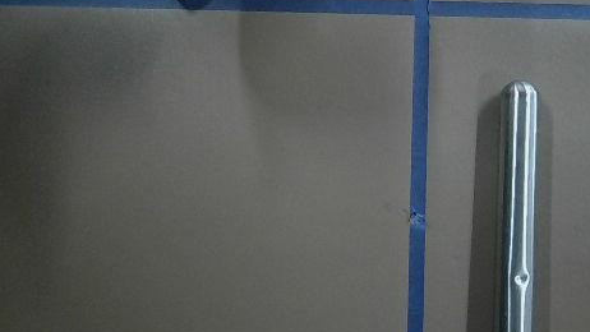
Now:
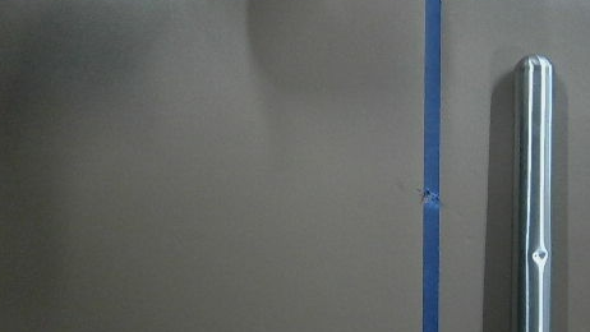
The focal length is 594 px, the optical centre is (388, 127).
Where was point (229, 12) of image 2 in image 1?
[221, 34]
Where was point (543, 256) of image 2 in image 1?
[525, 278]
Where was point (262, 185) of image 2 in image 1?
[252, 205]
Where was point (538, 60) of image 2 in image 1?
[523, 86]
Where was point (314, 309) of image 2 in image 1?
[302, 326]
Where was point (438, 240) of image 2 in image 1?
[424, 261]
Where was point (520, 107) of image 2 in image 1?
[505, 132]
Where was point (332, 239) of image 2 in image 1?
[320, 258]
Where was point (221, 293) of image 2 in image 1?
[211, 309]
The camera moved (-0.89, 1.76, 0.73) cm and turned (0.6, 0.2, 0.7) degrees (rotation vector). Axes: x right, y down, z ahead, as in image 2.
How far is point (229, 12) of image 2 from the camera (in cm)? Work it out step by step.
Same point in image 1: (221, 34)
Lens distortion: small
Corrected for the turn = (221, 34) rotated by (-0.6, -0.2, -0.7) degrees = (218, 42)
Disparity in y = 42 − 12 = 30 px
Pixels from centre = 42 − 127 = -85 px
Depth = (focal length × move down − pixels from centre × move ahead) ÷ disparity = (594 × 1.76 − (-85) × 0.73) ÷ 30 = (1045.44 − (-62.05)) ÷ 30 = 1107.49 ÷ 30 = 36.9 cm
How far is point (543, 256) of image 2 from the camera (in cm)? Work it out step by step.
Same point in image 1: (525, 278)
Lens distortion: small
Corrected for the turn = (525, 278) rotated by (-0.6, -0.2, -0.7) degrees = (525, 283)
Disparity in y = 283 − 256 = 27 px
Pixels from centre = 283 − 127 = 156 px
Depth = (focal length × move down − pixels from centre × move ahead) ÷ disparity = (594 × 1.76 − 156 × 0.73) ÷ 27 = (1045.44 − 113.88) ÷ 27 = 931.56 ÷ 27 = 34.5 cm
